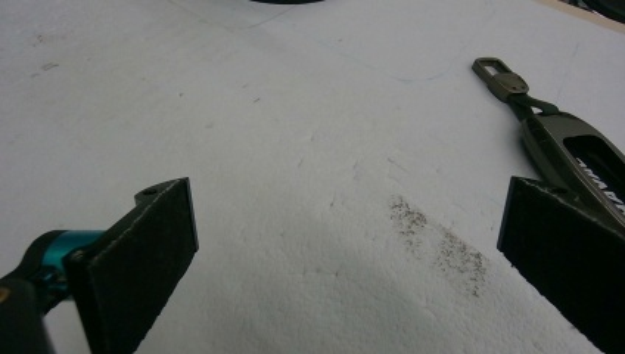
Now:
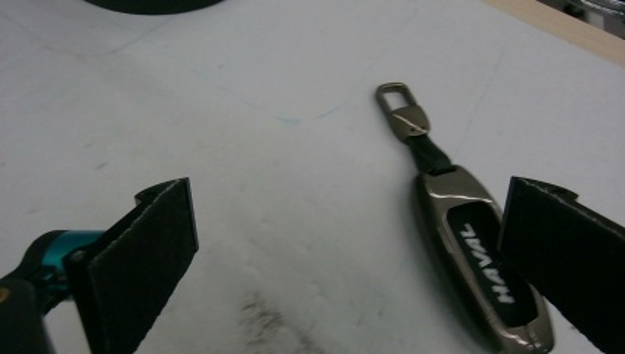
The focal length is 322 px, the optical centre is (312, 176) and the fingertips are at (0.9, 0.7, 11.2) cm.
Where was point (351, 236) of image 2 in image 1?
[473, 164]
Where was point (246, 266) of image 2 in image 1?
[388, 178]
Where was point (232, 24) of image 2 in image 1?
[344, 13]
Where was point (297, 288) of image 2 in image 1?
[433, 197]
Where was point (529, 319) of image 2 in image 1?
out of view
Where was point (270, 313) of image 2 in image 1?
[415, 212]
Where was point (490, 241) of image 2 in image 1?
[602, 170]
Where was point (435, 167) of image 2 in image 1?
[543, 110]
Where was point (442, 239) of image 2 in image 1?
[563, 160]
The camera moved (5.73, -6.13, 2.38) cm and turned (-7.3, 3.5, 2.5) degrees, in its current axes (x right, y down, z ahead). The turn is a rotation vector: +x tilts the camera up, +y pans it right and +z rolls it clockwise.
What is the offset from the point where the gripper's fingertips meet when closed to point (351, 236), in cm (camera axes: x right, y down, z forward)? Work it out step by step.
Same point in image 1: (473, 164)
Lens distortion: small
With the camera's turn undone = (473, 164) rotated by (7.3, -3.5, -2.5) degrees = (450, 117)
Parallax in y = 117 - 236 = -119 px
Pixels from centre = 117 - 176 = -59 px
Depth = (focal length × move down - pixels from centre × move ahead) / parallax = (322 × (-6.13) - (-59) × 2.38) / (-119) = (-1973.86 - (-140.42)) / (-119) = -1833.44 / (-119) = 15.4 cm
Right of the camera = (x - centre x) × depth / focal length = (351 - 312) × 15.4 / 322 = 1.9 cm
Down from the camera = (y - centre y) × depth / focal length = (236 - 176) × 15.4 / 322 = 2.9 cm
Offset = (right, down, depth) - fingertips = (1.9, 2.9, 15.4) - (0.9, 0.7, 11.2) = (1.0, 2.2, 4.2) cm
If I closed now, would that point be between the fingertips? no
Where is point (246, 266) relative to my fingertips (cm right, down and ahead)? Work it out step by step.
Same point in image 1: (388, 178)
Lens distortion: small
With the camera's turn undone = (388, 178) rotated by (7.3, -3.5, -2.5) degrees = (367, 134)
Parallax in y = 134 - 266 = -132 px
Pixels from centre = 134 - 176 = -42 px
Depth = (focal length × move down - pixels from centre × move ahead) / parallax = (322 × (-6.13) - (-42) × 2.38) / (-132) = (-1973.86 - (-99.96)) / (-132) = -1873.9 / (-132) = 14.2 cm
Right of the camera = (x - centre x) × depth / focal length = (246 - 312) × 14.2 / 322 = -2.9 cm
Down from the camera = (y - centre y) × depth / focal length = (266 - 176) × 14.2 / 322 = 4.0 cm
Offset = (right, down, depth) - fingertips = (-2.9, 4.0, 14.2) - (0.9, 0.7, 11.2) = (-3.8, 3.3, 3.0) cm
If I closed now, would that point be between the fingertips? no
